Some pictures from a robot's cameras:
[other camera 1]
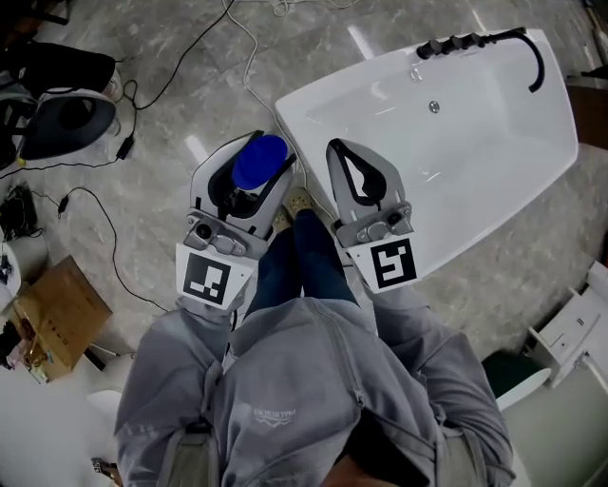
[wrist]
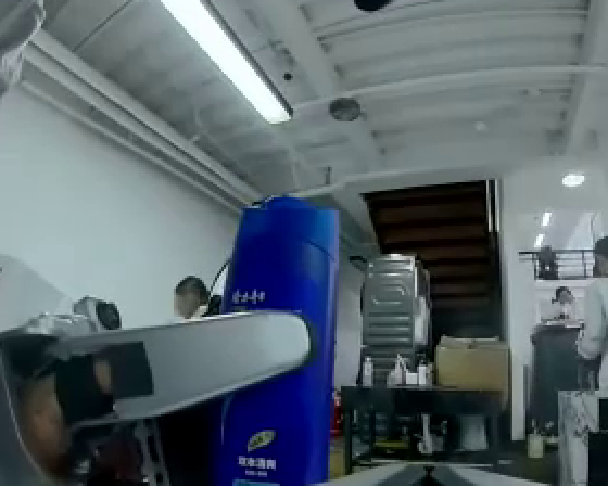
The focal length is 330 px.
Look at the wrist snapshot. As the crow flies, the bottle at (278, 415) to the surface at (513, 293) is 106 in.
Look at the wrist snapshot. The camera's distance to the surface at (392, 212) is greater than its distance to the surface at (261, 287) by 129 in.
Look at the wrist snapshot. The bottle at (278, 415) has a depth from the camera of 5 in.
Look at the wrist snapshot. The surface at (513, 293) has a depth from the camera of 88 in.
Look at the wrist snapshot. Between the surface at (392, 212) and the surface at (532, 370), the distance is 84 in.
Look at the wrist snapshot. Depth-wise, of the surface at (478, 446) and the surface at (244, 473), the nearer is the surface at (244, 473).
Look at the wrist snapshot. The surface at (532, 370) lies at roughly 77 in from the camera.
